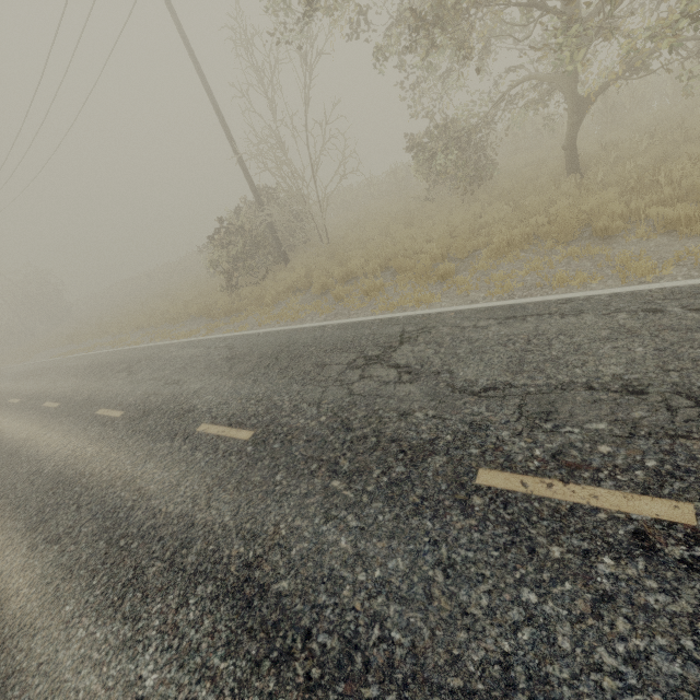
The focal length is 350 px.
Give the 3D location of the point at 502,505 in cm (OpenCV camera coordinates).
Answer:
(132, 135, 303)

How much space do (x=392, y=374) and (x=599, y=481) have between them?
9.70 feet

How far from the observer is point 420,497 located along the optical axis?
11.2 ft

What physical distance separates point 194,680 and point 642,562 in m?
3.55

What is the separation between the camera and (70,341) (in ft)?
80.7

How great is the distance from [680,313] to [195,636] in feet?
20.5

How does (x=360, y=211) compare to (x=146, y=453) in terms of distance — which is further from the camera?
(x=360, y=211)

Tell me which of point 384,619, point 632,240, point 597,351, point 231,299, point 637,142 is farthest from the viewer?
point 231,299

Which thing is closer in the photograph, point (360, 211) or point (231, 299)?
point (231, 299)

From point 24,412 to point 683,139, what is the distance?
71.2 feet

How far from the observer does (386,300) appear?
859cm

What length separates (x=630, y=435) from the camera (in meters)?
3.10

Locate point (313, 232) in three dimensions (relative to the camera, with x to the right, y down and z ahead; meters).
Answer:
(-1.48, -4.76, 14.17)

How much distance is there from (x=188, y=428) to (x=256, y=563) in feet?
12.0

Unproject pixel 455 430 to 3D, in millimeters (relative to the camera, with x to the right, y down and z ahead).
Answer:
(1189, 906, 3943)

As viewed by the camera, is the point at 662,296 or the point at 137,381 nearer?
the point at 662,296

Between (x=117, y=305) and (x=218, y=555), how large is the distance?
33.5 metres

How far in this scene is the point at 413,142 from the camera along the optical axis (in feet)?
46.4

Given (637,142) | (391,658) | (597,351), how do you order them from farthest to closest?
1. (637,142)
2. (597,351)
3. (391,658)

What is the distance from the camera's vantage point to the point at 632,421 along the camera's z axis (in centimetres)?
321

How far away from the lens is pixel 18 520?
632 cm

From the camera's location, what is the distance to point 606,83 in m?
8.95
